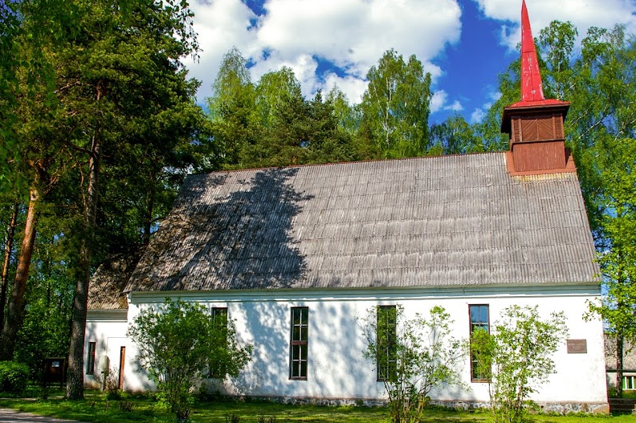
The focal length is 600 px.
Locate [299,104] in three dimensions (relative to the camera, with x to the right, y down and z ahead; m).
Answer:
(-1.18, -6.90, 39.13)

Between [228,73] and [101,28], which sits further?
[228,73]

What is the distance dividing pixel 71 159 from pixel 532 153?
16003 millimetres

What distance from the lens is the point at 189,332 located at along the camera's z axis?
47.8ft

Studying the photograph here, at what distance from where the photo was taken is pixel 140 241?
29249mm

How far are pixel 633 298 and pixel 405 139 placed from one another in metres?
26.0

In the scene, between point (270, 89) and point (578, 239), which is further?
point (270, 89)

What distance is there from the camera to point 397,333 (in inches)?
718

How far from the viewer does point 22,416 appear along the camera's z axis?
48.5 ft

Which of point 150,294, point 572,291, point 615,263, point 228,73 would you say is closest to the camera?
point 615,263

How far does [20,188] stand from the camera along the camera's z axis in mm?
9968

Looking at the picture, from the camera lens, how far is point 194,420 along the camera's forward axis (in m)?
14.8

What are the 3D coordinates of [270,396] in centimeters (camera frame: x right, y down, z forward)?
(-154, 597, 1915)

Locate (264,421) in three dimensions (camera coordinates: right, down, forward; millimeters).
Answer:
(-1170, 4610, 13020)

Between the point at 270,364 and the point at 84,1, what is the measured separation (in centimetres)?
1206

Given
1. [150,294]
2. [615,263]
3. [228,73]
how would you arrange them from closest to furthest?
[615,263] < [150,294] < [228,73]

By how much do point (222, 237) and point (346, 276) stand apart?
553 cm

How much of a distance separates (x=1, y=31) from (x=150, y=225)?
815 inches

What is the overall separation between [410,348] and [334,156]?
929 inches

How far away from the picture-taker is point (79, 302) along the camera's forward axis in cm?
1878

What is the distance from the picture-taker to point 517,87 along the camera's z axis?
1269 inches

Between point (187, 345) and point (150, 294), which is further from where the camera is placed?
point (150, 294)

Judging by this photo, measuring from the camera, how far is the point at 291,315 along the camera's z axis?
772 inches
